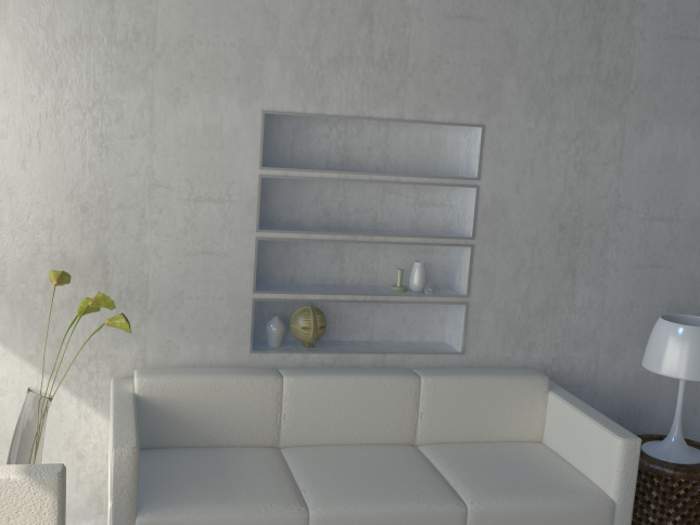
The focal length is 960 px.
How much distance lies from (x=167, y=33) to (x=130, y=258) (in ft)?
2.88

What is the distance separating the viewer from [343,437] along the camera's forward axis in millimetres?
3852

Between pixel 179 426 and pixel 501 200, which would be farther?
pixel 501 200

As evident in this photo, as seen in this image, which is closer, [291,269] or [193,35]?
[193,35]

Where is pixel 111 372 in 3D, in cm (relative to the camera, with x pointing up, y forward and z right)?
(-44, 383, -95)

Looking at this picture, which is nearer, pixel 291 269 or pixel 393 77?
pixel 393 77

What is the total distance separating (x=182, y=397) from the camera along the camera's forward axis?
3665 millimetres

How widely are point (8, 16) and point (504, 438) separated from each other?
255 cm

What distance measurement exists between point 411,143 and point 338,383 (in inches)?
43.7

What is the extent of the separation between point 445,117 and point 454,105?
60 mm

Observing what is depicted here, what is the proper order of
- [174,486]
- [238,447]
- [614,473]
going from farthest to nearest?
[238,447], [614,473], [174,486]

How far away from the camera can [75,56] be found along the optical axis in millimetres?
3595

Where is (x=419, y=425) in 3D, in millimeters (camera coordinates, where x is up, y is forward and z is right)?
(-669, 3933, 284)

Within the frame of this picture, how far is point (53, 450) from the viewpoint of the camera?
12.5 ft

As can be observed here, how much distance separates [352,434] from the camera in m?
3.86

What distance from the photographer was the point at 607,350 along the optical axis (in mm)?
4342

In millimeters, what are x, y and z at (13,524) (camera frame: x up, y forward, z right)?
(-768, 2798, -986)

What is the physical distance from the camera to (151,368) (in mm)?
3862

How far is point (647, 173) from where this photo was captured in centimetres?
424

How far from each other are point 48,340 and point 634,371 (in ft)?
8.42

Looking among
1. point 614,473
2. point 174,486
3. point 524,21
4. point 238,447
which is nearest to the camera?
point 174,486

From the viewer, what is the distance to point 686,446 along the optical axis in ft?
13.4

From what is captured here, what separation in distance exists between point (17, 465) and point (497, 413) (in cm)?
197
